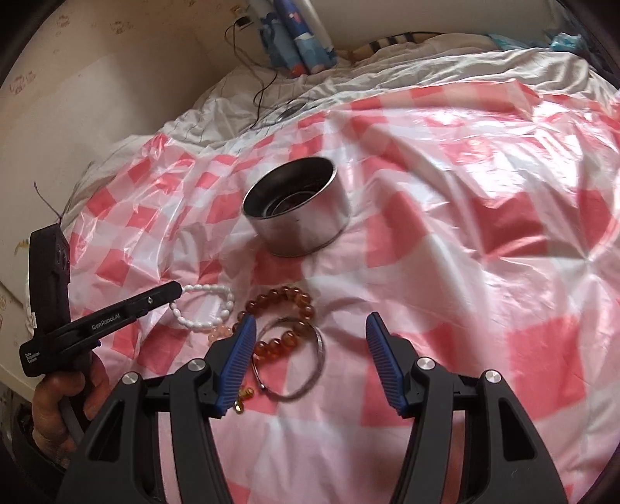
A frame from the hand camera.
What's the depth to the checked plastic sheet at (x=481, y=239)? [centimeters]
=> 14.1cm
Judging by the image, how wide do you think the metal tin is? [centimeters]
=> 8.4cm
